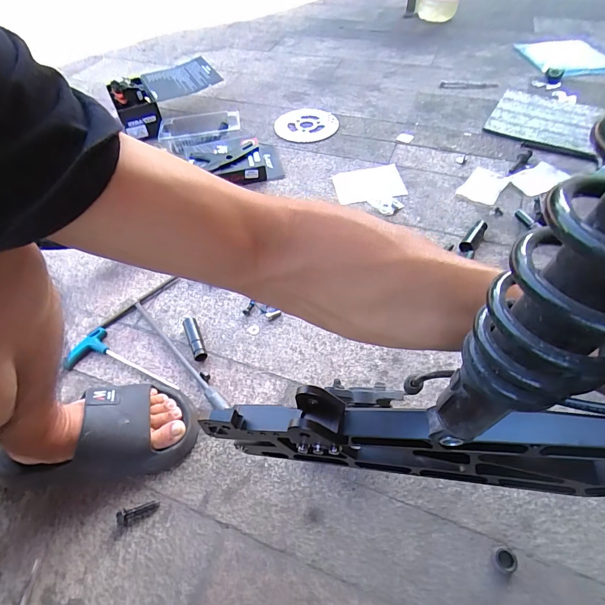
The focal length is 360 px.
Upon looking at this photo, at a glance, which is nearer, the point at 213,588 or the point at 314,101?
the point at 213,588

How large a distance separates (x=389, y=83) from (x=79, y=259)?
98.5cm

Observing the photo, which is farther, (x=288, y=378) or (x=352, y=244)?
(x=288, y=378)

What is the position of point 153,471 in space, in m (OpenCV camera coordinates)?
(-0.194, 0.220, 0.475)

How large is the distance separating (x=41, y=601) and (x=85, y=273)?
0.502m

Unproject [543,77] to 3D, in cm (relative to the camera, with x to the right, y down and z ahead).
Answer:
(69.5, -64.9, 105.0)

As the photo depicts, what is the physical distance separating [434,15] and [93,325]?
1.700 m

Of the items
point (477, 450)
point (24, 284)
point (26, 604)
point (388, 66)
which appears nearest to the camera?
point (24, 284)

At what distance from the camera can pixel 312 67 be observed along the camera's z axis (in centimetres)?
115.3

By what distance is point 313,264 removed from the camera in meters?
0.239

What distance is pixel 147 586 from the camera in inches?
16.02

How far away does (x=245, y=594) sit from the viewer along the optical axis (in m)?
0.400

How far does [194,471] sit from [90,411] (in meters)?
0.152

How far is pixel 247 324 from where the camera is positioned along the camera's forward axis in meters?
0.613

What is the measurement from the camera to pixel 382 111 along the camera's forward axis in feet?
3.290

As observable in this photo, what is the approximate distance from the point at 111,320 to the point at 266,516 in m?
0.410

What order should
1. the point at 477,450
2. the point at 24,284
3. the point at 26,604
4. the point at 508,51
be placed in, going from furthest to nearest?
1. the point at 508,51
2. the point at 26,604
3. the point at 477,450
4. the point at 24,284

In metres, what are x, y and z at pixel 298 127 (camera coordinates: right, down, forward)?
(-0.010, -0.468, 0.975)

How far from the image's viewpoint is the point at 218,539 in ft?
1.415

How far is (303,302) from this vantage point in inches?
9.93

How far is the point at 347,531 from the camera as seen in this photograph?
42.9cm

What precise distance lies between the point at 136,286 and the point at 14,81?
0.546 m

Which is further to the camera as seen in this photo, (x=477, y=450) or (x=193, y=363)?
(x=193, y=363)
